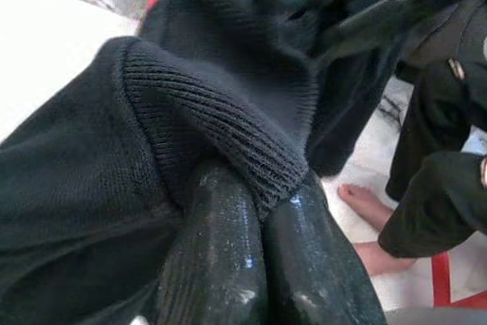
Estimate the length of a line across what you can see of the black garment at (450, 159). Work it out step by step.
True size ≈ 34.2 cm
Opposite edges: (450, 63), (450, 248)
Size in the image = 248 - 63 = 185 px
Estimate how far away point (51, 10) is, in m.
1.047
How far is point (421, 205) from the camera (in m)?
0.646
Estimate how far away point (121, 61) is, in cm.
8.3
